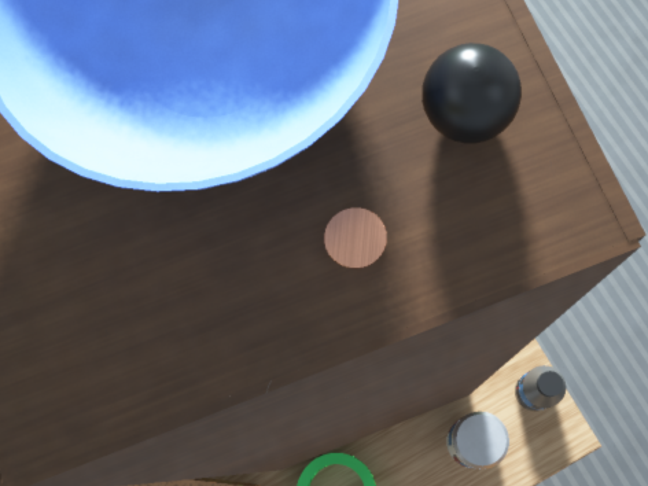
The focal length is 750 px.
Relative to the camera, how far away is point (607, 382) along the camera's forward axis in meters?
1.715

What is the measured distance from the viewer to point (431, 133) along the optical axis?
31.9 cm

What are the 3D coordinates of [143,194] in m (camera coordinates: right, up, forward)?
(-0.076, 0.021, 0.323)

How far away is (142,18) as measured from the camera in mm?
343

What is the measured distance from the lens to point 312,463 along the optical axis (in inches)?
38.73

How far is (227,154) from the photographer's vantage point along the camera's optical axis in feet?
1.018

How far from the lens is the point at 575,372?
1.728 meters

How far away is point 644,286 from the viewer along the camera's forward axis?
1.767 m

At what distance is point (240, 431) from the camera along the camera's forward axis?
0.391 meters

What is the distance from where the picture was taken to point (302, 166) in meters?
0.320

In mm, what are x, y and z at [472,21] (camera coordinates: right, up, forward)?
(66, 99, 332)

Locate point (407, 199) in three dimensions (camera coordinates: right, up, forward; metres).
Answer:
(0.035, 0.018, 0.312)
